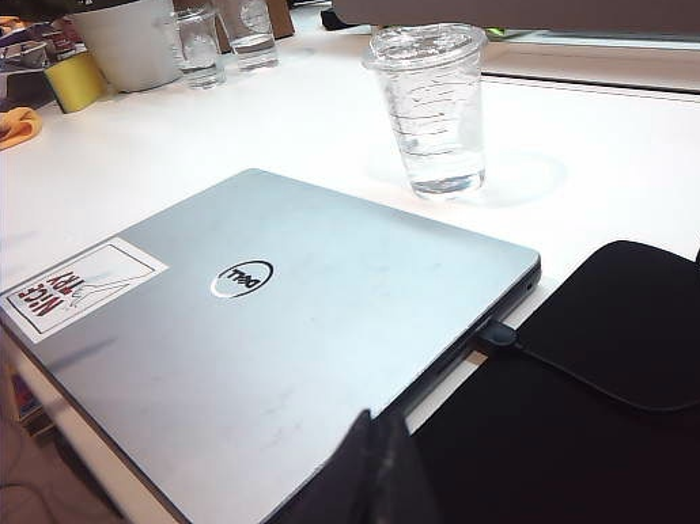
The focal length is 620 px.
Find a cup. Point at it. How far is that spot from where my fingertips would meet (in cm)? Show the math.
Where the fingertips would meet: pixel (383, 436), depth ≈ 9.6 cm
Cup: pixel (426, 65), depth ≈ 43.4 cm
Forward = object depth - fingertip depth = 43.4 - 9.6 = 33.8 cm
Right of the fingertips ≈ -0.2 cm
Down from the fingertips ≈ -12.9 cm
Total distance = sqrt(forward^2 + right^2 + down^2) = sqrt(33.8^2 + (-0.2)^2 + (-12.9)^2) = 36.2 cm
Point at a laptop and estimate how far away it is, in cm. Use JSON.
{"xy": [223, 334], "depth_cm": 35.5}
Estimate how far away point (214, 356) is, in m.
0.339
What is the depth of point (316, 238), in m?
0.436
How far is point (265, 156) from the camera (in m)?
0.652
